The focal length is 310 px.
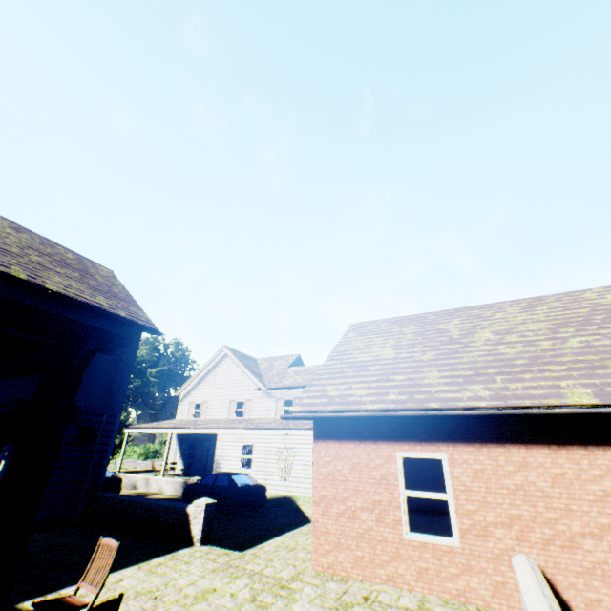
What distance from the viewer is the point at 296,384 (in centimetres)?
2539

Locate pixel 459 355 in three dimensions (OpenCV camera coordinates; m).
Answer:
(4.33, 1.41, 8.58)

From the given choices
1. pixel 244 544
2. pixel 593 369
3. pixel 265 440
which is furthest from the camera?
pixel 265 440

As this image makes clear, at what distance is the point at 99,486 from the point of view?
1071 centimetres

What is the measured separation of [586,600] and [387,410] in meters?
4.10

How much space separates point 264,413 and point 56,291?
18.9 m

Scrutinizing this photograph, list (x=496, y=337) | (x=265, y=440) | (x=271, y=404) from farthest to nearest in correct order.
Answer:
(x=271, y=404), (x=265, y=440), (x=496, y=337)

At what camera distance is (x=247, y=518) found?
13367 millimetres

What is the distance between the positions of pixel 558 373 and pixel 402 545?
16.1 feet

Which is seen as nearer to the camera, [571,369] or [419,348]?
[571,369]

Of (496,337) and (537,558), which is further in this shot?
(496,337)

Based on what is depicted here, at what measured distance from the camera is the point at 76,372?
1.98 metres

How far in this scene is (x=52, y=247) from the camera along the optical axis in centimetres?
1424

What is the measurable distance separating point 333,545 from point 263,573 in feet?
5.20

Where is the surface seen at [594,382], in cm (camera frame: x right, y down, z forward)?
(572, 152, 605)

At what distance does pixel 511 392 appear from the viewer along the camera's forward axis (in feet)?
21.1

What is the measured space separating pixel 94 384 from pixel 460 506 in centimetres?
1194

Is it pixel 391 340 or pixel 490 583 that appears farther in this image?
pixel 391 340

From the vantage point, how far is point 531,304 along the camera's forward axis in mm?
10820

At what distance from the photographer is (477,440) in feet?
20.6

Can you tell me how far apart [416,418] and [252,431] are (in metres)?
15.5

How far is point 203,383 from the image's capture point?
3016 centimetres

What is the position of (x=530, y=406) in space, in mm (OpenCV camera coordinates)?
(4370, 1958, 5938)
